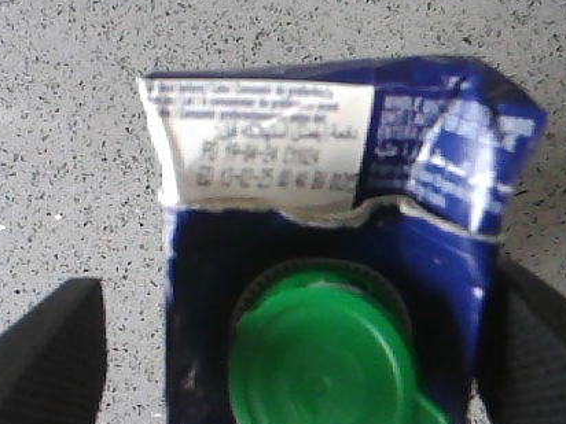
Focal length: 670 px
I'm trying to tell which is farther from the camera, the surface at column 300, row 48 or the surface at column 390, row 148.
surface at column 300, row 48
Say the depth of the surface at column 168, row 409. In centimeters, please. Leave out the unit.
12.1
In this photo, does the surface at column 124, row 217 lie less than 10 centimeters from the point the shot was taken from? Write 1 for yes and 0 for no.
0
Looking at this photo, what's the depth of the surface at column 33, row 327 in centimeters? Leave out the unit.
9.5
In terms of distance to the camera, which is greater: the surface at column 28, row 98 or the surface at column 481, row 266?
surface at column 28, row 98
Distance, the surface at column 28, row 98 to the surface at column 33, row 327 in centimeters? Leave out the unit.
25.9
